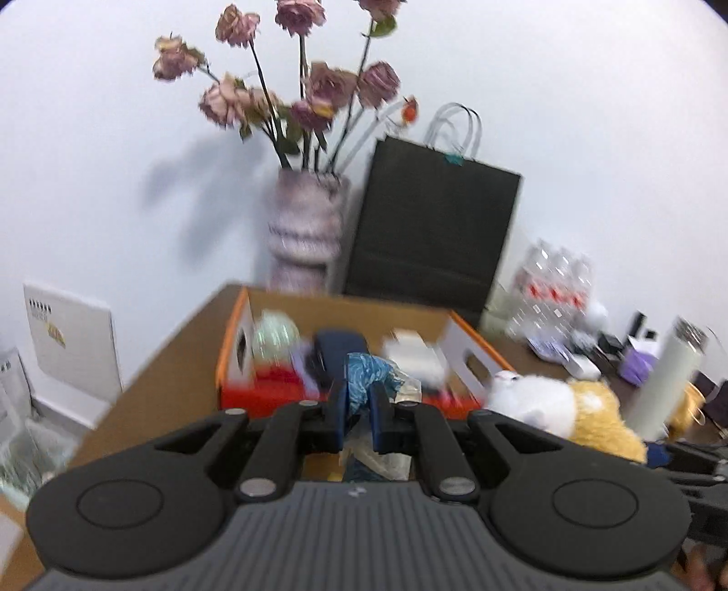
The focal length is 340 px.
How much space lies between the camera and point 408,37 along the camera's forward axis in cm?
49.6

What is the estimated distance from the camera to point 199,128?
0.557 meters

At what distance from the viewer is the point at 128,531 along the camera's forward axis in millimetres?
38

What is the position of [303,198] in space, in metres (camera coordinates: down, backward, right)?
(-0.162, -0.498, -0.086)

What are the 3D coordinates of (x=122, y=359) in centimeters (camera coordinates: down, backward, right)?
(15.0, -75.0, -64.5)

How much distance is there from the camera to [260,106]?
1.386 ft

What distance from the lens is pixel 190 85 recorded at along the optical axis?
519 mm

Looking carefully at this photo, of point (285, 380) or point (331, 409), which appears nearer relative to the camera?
point (331, 409)

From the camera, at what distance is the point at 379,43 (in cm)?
50.3

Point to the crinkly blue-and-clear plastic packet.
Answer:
(371,380)

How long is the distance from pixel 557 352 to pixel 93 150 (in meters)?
1.140

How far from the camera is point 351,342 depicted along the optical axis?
0.449m

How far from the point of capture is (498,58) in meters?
0.507

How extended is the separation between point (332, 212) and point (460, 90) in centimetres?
35.4

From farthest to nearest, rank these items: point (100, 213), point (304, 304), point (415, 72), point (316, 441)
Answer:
point (100, 213) > point (415, 72) > point (304, 304) > point (316, 441)

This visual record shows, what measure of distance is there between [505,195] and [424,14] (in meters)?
0.402

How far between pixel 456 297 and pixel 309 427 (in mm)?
518

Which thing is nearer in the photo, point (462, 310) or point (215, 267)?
point (462, 310)
